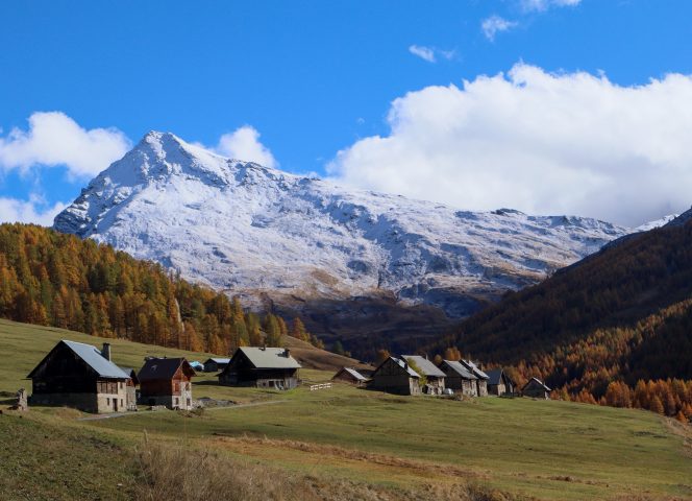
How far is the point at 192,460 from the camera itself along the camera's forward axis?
44625 millimetres

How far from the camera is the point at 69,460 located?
43219 millimetres

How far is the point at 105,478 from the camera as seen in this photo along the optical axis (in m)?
42.0

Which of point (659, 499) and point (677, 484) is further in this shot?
point (677, 484)

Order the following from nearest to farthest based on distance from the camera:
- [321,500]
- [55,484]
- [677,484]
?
[55,484] → [321,500] → [677,484]

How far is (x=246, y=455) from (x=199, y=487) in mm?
14035

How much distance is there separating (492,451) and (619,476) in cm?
1258

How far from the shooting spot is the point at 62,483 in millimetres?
39656

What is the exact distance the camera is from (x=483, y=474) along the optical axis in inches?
2430

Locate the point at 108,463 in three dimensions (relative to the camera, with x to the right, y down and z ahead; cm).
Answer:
(-1245, 1119, 4425)

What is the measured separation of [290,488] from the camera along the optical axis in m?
46.8

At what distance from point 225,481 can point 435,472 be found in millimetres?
21509

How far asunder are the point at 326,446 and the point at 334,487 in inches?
819

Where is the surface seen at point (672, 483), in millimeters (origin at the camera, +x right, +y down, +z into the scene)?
(26459, 18863, 68250)

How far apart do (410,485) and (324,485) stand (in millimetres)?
6513

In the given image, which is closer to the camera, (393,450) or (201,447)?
(201,447)

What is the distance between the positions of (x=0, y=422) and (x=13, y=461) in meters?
8.26

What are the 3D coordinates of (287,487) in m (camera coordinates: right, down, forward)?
(-3.27, 13.17, 46.81)

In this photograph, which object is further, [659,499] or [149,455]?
[659,499]

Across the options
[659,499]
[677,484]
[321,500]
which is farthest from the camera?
[677,484]

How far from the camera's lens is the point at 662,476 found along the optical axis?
2879 inches

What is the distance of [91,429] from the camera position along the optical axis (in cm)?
5428

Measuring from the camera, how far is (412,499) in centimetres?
5025
